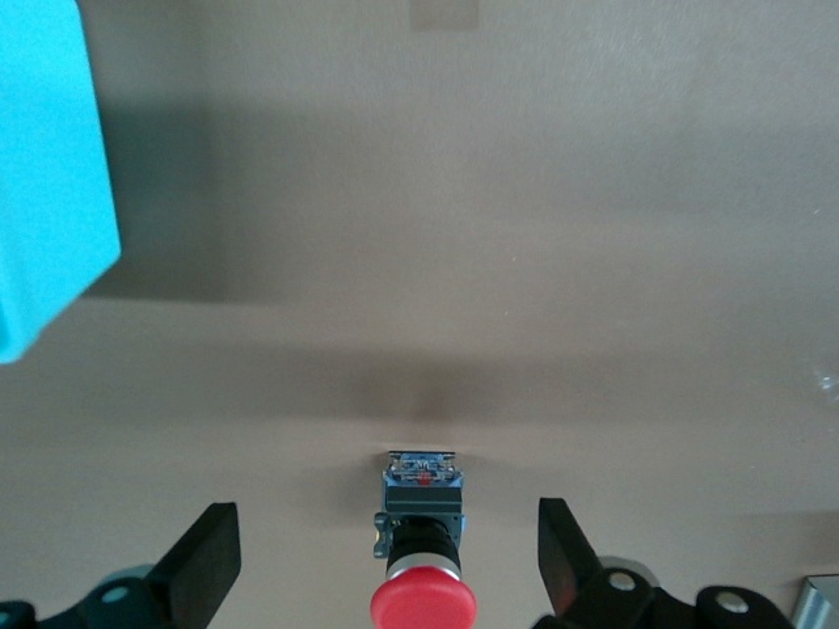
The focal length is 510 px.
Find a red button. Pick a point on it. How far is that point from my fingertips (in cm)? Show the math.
Where the fingertips would meet: pixel (391, 512), depth ≈ 16.4 cm
Red button: pixel (424, 599), depth ≈ 17.7 cm
Ahead = object depth − fingertip depth = 17.7 − 16.4 = 1.3 cm
Right of the fingertips ≈ 1.1 cm
Down from the fingertips ≈ 3.6 cm
Total distance = √(ahead² + right² + down²) = √(1.3² + 1.1² + 3.6²) = 4.0 cm
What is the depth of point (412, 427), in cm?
23.8
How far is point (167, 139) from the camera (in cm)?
18.3
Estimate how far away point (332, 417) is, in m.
0.234
